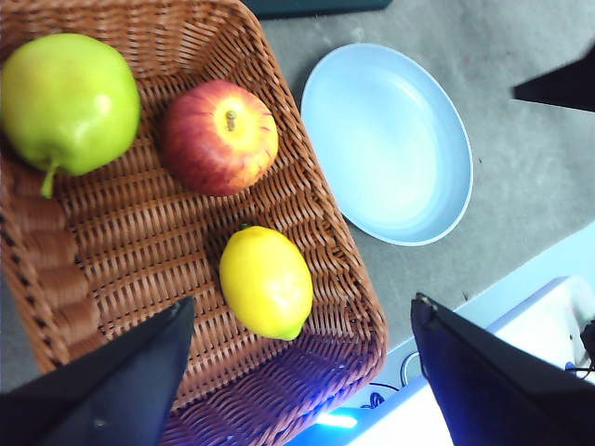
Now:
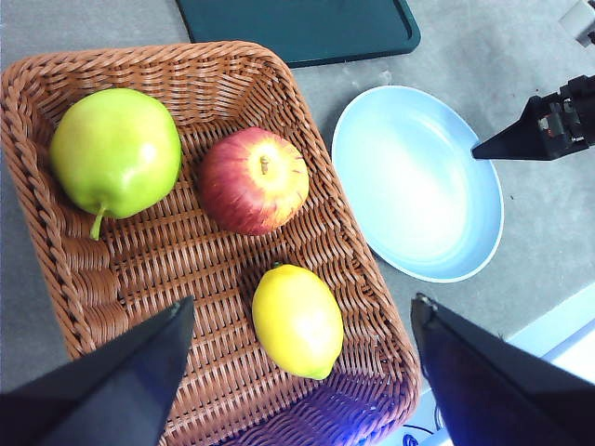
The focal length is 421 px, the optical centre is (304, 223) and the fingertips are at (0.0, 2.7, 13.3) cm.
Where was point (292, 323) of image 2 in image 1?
[261, 284]
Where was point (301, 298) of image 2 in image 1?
[270, 260]
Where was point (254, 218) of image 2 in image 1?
[220, 177]
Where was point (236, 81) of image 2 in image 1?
[200, 30]
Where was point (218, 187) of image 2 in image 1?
[180, 143]
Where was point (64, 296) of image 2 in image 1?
[14, 258]
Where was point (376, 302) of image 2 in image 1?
[346, 263]
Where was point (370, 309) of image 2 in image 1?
[340, 271]
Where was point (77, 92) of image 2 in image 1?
[22, 36]
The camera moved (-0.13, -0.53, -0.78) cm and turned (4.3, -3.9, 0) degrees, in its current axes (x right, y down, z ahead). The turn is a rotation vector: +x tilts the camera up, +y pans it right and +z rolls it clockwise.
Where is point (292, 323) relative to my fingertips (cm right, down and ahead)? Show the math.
Same point in image 1: (261, 284)
Lens distortion: small
With the camera's turn undone = (261, 284) rotated by (-4.3, 3.9, 0) degrees = (289, 316)
Disparity in y = 316 - 323 = -7 px, too small to triangulate
Depth by eye ≈ 26.7 cm
Right of the camera = (x - centre x) · depth / focal length = (292 - 304) · 26.7 / 421 = -0.8 cm
Down from the camera = (y - centre y) · depth / focal length = (323 - 223) · 26.7 / 421 = 6.3 cm
From the fingertips = (right, down, depth) - fingertips = (-0.8, 6.3, 26.7) - (0.0, 2.7, 13.3) = (-0.8, 3.6, 13.4) cm
Between the fingers? no
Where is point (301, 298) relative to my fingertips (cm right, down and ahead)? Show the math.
Same point in image 1: (270, 260)
Lens distortion: small
With the camera's turn undone = (270, 260) rotated by (-4.3, 3.9, 0) degrees = (299, 292)
Disparity in y = 292 - 298 = -6 px, too small to triangulate
Depth by eye ≈ 27.3 cm
Right of the camera = (x - centre x) · depth / focal length = (301 - 304) · 27.3 / 421 = -0.2 cm
Down from the camera = (y - centre y) · depth / focal length = (298 - 223) · 27.3 / 421 = 4.9 cm
From the fingertips = (right, down, depth) - fingertips = (-0.2, 4.9, 27.3) - (0.0, 2.7, 13.3) = (-0.2, 2.2, 14.0) cm
Between the fingers? no
